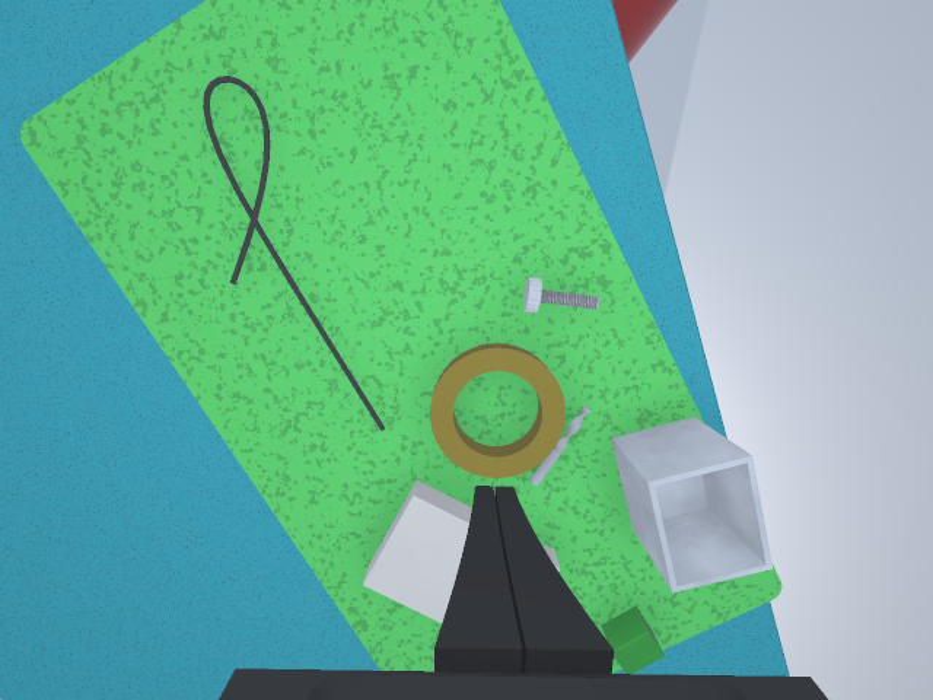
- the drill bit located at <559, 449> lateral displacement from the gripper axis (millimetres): right by 74
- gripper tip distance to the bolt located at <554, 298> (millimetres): 252
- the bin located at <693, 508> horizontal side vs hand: right
